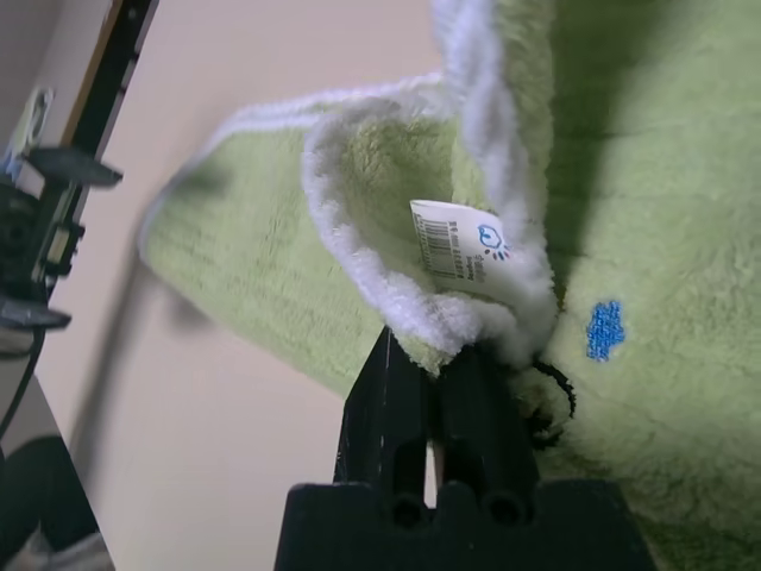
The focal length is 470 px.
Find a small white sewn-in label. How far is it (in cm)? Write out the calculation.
Pixel: (466, 252)
Edge pixels: (419, 243), (510, 258)
Apparent span = sqrt((510 - 419)^2 + (258 - 243)^2) = 92 px
True span ≈ 2.4 cm
Depth = focal length * true span / apparent span = 470 * 2.4 / 92 = 12.3 cm
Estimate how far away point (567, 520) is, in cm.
6.1
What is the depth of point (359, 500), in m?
0.06
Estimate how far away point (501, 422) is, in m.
0.08
